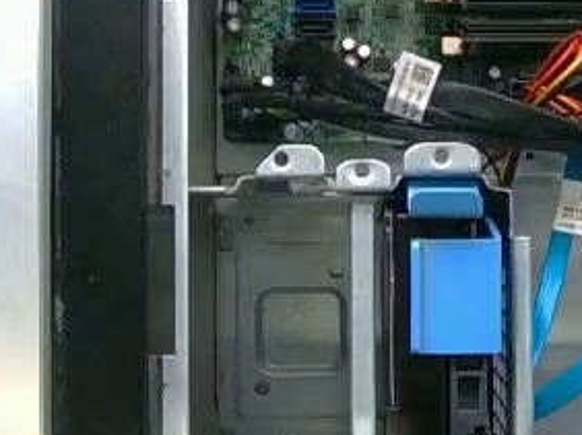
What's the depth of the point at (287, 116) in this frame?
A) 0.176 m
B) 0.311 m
B
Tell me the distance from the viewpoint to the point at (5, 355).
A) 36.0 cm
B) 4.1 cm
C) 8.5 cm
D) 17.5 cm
A
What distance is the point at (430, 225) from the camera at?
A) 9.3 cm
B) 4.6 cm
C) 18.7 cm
C
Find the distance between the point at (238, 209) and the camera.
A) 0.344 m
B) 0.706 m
A
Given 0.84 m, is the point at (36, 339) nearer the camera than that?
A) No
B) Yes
B
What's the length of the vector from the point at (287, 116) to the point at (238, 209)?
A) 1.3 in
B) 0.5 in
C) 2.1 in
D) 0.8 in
C
